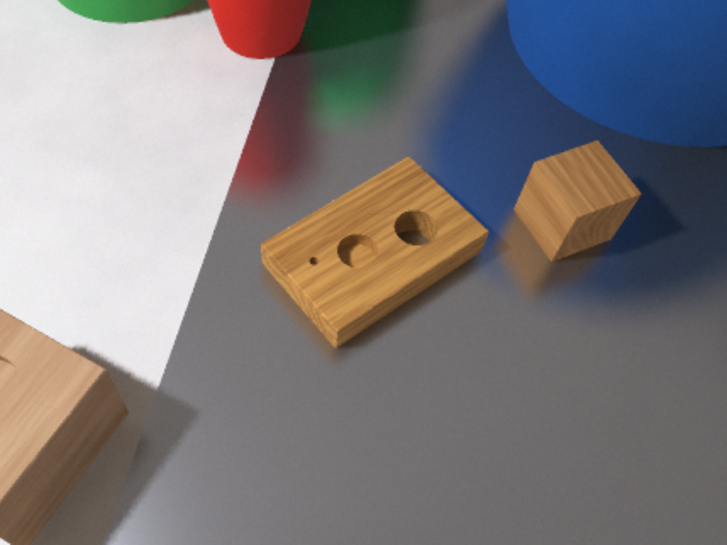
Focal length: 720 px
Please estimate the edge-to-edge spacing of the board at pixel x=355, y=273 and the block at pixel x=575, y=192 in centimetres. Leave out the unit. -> 2.6
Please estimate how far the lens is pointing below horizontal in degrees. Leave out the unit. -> 56
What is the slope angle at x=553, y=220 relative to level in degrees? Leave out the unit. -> 90
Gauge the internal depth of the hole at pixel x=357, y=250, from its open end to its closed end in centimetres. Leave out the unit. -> 0.7
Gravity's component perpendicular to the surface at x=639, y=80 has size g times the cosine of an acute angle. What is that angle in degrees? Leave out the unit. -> 72
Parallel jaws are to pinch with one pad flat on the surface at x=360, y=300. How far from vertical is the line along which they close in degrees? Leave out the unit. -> 0
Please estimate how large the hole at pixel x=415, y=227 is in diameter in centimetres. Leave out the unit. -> 1.9
